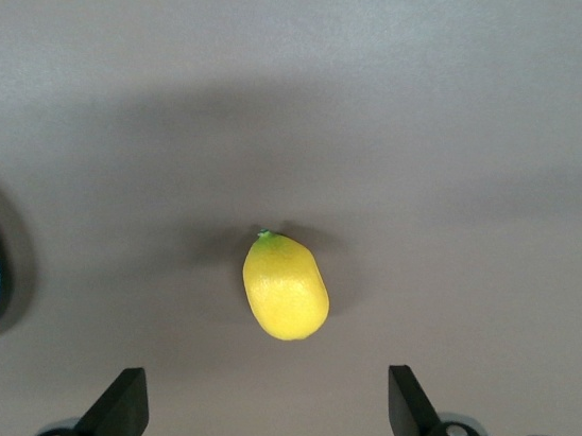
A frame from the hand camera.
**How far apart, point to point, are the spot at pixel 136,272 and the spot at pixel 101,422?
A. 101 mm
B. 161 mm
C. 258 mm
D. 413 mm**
C.

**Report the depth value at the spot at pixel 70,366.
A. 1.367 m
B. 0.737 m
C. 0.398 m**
C.

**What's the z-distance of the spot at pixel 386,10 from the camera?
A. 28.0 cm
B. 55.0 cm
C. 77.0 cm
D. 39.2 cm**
A.

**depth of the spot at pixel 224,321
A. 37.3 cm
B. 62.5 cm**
A.

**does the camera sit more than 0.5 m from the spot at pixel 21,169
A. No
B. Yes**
A.

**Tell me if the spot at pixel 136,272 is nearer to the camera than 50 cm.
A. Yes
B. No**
A.

